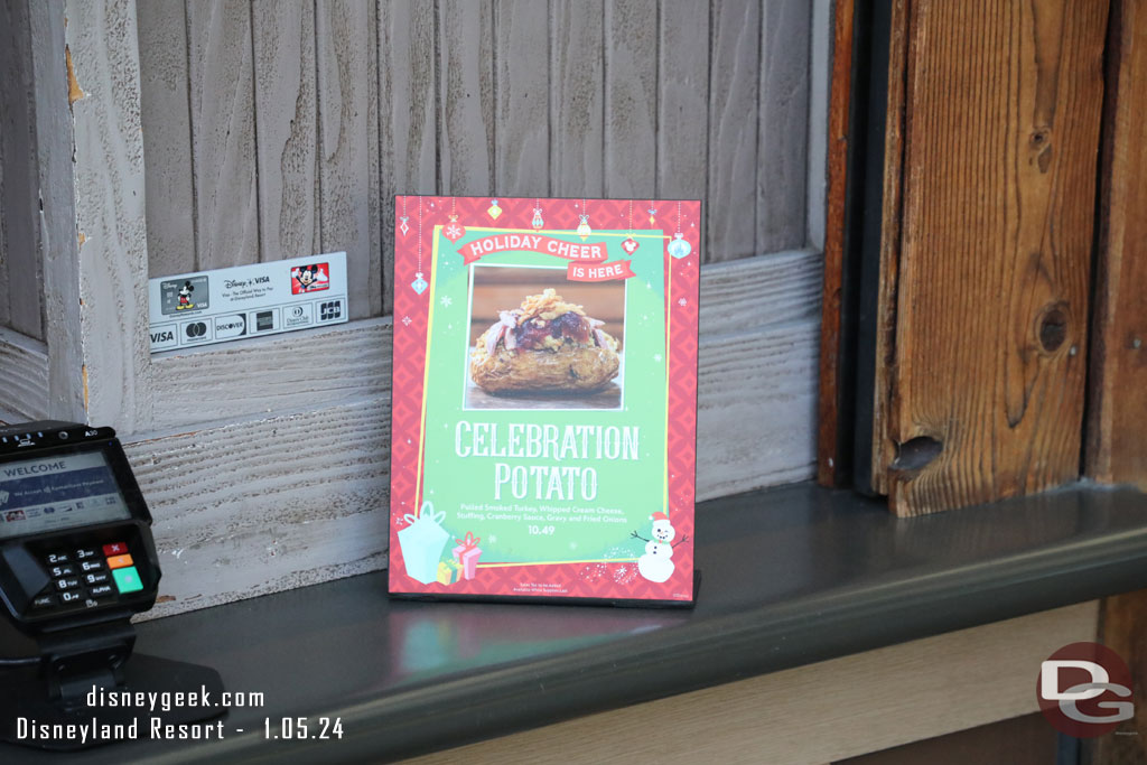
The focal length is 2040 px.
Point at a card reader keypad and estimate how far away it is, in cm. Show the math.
Pixel: (87, 577)
Endpoints: (33, 600), (134, 566)
Size in the image = √((134 - 33)² + (600 - 566)²) = 107 px
Actual size ≈ 7.0 cm
Depth = focal length × actual size / size in the image = 2040 × 7.0 / 107 = 133.5 cm
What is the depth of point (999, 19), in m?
1.678
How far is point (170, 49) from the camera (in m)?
1.446
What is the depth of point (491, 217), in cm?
152.3
